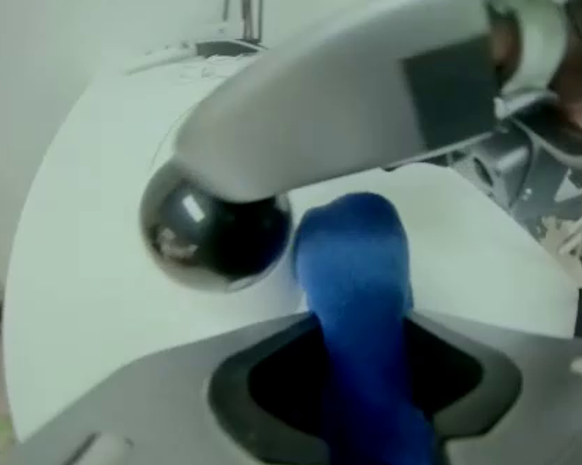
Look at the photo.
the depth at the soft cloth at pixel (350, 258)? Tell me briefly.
From the lens, the soft cloth at pixel (350, 258) is about 3.9 inches away.
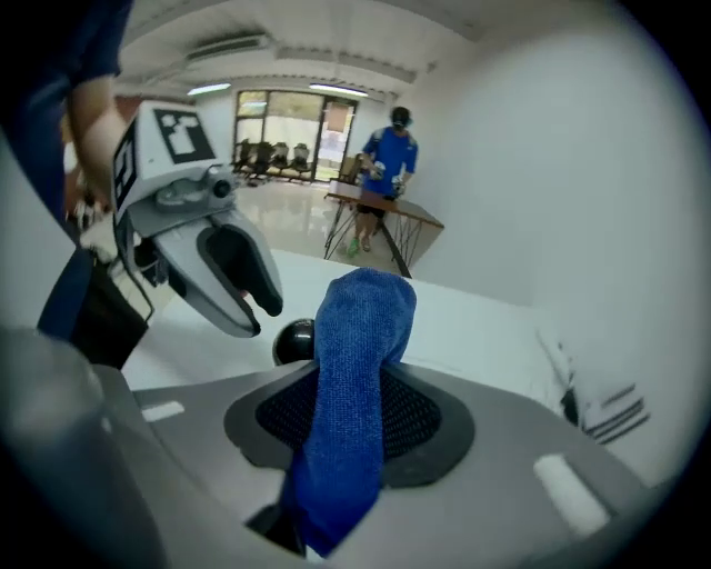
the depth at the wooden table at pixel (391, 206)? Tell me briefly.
From the lens, the wooden table at pixel (391, 206) is about 50.2 inches away.
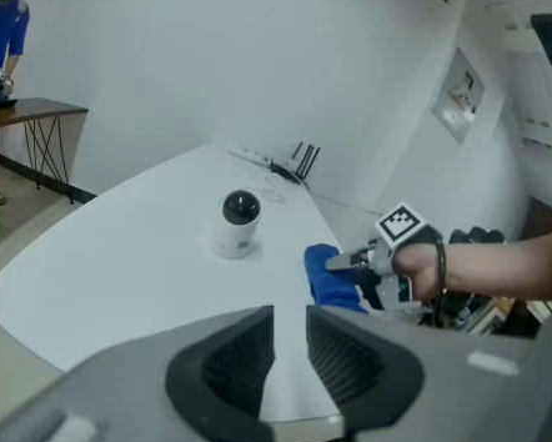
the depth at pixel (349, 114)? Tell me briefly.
From the lens, pixel (349, 114) is about 42.3 inches away.
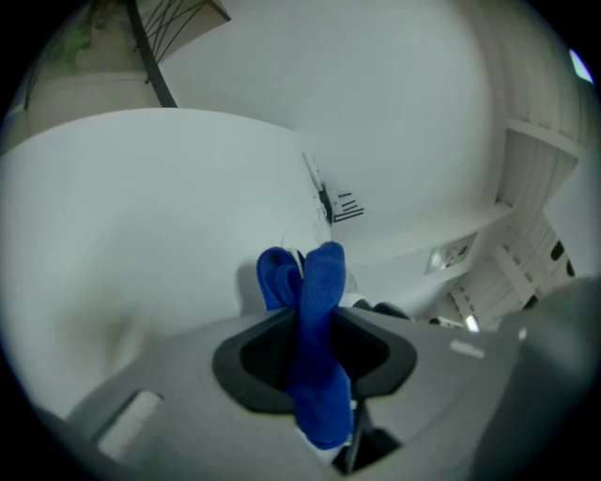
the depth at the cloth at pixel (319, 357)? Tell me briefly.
From the lens, the cloth at pixel (319, 357) is about 3.5 inches away.
